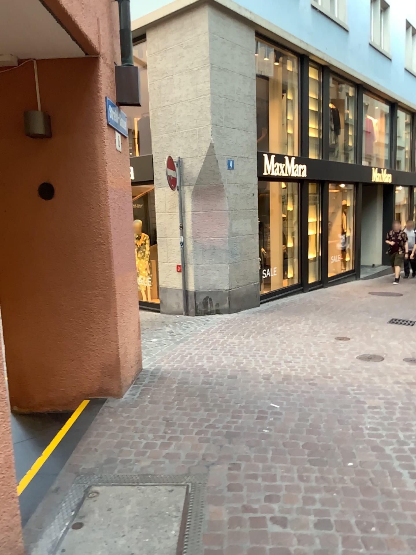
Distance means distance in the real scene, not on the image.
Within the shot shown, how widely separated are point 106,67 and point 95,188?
3.35ft

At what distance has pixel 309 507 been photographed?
2.31 meters

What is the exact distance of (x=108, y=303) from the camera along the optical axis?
12.7ft

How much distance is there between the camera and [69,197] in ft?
12.0

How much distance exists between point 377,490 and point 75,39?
3.31 metres

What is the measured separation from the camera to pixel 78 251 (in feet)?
12.2

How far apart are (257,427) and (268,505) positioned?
942 millimetres

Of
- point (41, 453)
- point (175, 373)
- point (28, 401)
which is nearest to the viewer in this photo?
point (41, 453)

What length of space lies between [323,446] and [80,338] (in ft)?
6.80

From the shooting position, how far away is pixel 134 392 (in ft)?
13.2

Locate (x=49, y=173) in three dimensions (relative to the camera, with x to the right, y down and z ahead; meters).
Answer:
(-1.24, -0.78, 3.64)

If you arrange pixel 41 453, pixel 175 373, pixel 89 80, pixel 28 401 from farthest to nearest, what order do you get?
1. pixel 175 373
2. pixel 28 401
3. pixel 89 80
4. pixel 41 453

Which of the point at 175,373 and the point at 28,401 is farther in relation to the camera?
the point at 175,373

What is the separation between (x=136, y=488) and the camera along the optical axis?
251cm

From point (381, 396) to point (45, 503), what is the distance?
8.95 feet

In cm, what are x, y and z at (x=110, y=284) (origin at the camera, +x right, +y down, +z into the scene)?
(-82, 11, 389)

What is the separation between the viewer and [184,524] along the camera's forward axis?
2.20m

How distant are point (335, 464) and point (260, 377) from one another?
1706 millimetres

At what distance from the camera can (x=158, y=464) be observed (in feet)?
9.05

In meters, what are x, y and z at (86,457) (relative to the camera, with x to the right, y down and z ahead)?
(-0.74, 1.14, 2.83)

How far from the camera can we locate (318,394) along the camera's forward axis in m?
3.92

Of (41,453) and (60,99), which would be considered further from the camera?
(60,99)
